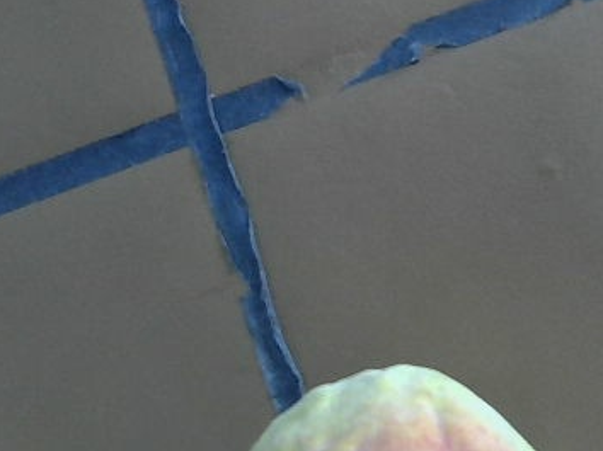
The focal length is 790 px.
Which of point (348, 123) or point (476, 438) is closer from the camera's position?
point (476, 438)

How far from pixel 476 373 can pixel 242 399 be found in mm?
60

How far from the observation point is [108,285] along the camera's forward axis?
214 mm

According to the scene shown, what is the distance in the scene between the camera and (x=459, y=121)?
19.9 centimetres

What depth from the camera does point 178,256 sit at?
8.32 inches

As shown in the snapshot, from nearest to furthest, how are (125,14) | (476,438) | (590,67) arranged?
(476,438)
(590,67)
(125,14)

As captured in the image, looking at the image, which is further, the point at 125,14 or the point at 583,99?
the point at 125,14

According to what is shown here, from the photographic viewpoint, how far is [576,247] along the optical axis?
19.4 centimetres

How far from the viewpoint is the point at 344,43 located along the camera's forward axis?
8.04 inches

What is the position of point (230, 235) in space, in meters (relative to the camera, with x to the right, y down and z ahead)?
(-0.019, 0.003, 0.209)

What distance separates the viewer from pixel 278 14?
0.680 feet

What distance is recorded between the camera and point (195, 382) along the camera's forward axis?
21.0 cm

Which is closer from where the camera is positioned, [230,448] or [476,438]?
[476,438]

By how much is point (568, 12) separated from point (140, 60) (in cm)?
11.3

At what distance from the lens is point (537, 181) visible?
7.72 inches

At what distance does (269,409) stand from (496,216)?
7.6cm

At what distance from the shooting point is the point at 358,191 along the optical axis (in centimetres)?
20.3

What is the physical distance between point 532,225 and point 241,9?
0.095 meters

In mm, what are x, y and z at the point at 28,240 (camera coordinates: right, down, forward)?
(-75, 4, 219)

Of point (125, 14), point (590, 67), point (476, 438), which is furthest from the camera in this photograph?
point (125, 14)

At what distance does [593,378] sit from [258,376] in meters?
0.084

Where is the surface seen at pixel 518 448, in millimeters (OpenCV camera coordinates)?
(41, 42, 150)

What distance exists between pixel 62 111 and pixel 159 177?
3.4 centimetres
